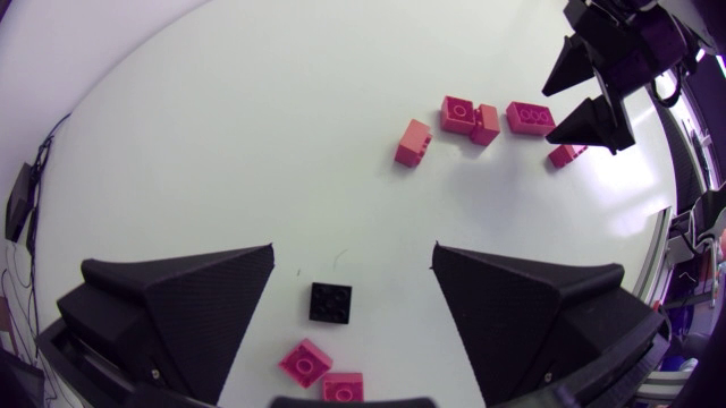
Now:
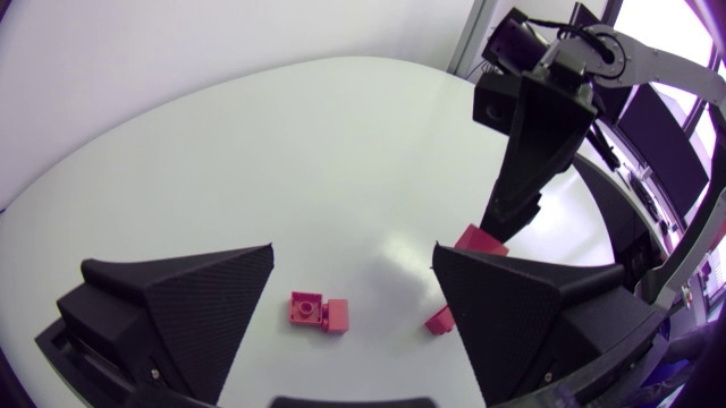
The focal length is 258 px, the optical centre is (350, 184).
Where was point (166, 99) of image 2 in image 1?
out of view
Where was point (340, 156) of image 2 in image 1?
[459, 15]
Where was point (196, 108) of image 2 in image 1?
out of view
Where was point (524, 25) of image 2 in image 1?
out of view
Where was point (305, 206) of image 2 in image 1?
[438, 43]
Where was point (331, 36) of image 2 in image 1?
out of view
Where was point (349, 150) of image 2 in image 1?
[465, 12]
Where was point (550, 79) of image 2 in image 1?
moved
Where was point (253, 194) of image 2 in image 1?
[387, 30]
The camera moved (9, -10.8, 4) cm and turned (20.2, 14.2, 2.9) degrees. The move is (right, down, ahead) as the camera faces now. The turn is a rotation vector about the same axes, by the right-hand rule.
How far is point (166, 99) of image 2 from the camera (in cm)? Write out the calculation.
Match in image 1: out of view, so can't triangulate
Depth ≈ 44.1 cm
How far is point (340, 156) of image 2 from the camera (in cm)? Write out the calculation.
Match in image 1: (459, 15)
Lens distortion: too large to triangulate
Depth ≈ 40.9 cm
